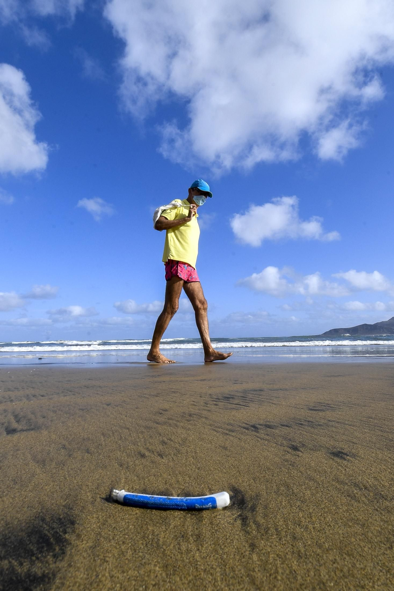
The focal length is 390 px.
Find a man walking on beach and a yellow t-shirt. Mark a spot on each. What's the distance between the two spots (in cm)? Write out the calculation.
Man walking on beach: pixel (183, 270), depth ~ 365.4 cm
Yellow t-shirt: pixel (181, 236), depth ~ 371.0 cm
Offset across the image ~ 32.7 cm
Depth offset = 371.0 - 365.4 = 5.6 cm
Total distance = sqrt(offset across the image**2 + depth offset**2) = sqrt(32.7**2 + 5.6**2) = 33.2 cm
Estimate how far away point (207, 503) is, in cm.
104.2
